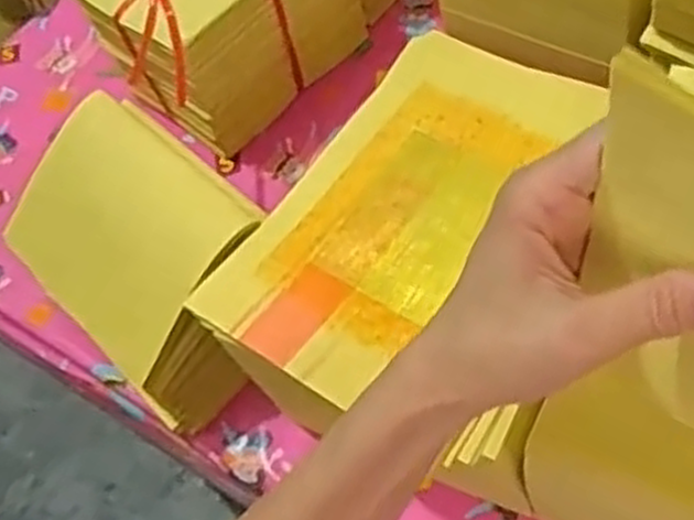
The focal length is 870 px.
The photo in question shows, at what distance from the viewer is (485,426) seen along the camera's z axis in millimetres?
416

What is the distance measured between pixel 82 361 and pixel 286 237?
20.9 cm

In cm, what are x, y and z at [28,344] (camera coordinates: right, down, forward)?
(-20.8, 5.2, 63.4)

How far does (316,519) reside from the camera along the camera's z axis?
0.326 m

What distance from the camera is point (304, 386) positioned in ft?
1.437

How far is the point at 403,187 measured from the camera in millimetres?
501

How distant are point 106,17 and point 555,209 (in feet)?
1.386

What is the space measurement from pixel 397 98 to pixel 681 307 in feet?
0.933

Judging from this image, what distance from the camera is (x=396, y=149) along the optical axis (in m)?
0.506

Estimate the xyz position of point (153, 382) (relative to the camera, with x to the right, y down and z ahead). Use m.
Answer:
(-0.103, 0.065, 0.516)

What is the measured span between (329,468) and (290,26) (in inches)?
15.35

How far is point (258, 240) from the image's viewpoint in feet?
1.608

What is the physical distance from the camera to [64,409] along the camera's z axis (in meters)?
1.435

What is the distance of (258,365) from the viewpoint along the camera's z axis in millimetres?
453

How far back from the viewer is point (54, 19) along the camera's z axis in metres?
0.769

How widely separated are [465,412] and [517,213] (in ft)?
0.247

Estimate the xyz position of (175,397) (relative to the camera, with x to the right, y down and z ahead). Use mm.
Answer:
(-95, 76, 538)

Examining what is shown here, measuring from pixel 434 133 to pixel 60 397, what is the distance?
109.1cm
